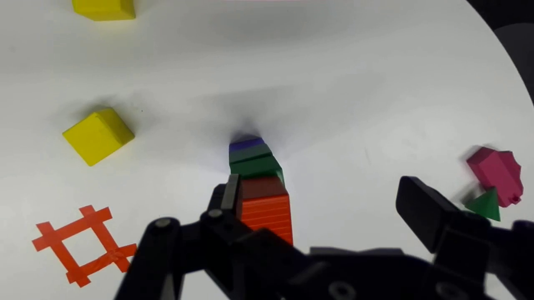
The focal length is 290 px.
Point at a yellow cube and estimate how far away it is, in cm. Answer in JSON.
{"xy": [101, 133], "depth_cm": 33.9}
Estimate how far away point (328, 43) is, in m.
0.40
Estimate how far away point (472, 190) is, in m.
0.48
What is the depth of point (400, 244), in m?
0.49
